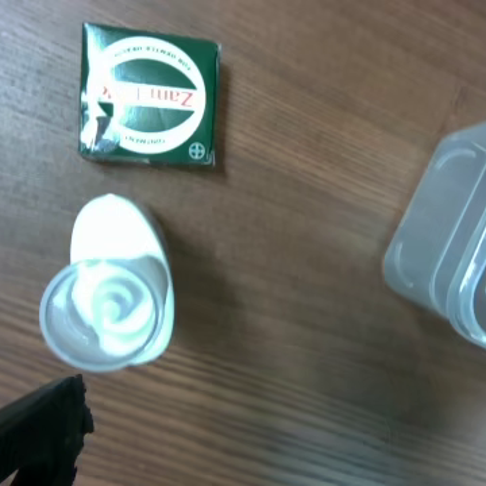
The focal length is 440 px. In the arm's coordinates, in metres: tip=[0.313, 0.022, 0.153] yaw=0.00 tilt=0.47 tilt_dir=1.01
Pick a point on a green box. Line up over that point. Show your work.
Green box: at (150, 80)
Spot straight below the gripper: (223, 283)
Error right in the image ≈ -0.037 m
Error up in the image ≈ 0.104 m
Image right, in the arm's axes = (cos(yaw), sin(yaw)) = (cos(0.00), sin(0.00)) = (1.000, 0.000)
Image up, in the arm's axes = (-sin(yaw), cos(yaw)) = (0.000, 1.000)
Move = error right × image right + error up × image up = -0.037 × (1.000, 0.000) + 0.104 × (0.000, 1.000) = (-0.037, 0.104) m
Goal = tip + move = (0.313, 0.022) + (-0.037, 0.104) = (0.276, 0.126) m
Length of the move = √((-0.037)² + 0.104²) = 0.110 m
Lined up to begin with (within 0.02 m)? 0.110 ≥ 0.02, so no
